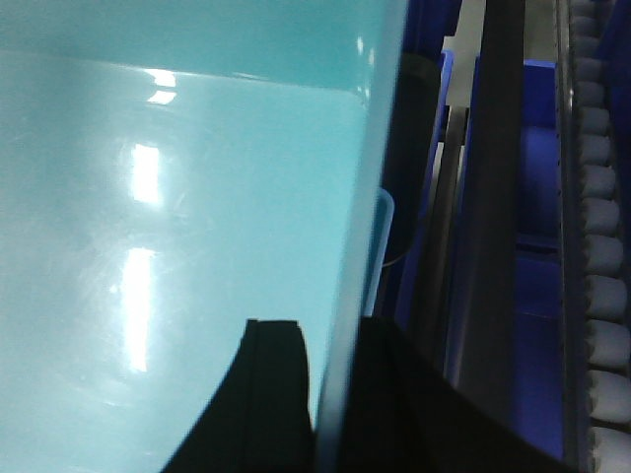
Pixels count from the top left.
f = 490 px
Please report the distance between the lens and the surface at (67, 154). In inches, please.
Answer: 8.4 in.
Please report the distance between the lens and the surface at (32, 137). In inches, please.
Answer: 8.5 in.
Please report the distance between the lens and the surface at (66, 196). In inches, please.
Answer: 8.3 in.
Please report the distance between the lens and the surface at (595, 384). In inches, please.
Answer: 12.6 in.
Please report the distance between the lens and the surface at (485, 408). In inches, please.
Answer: 11.0 in.
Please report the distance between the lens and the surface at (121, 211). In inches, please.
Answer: 8.2 in.
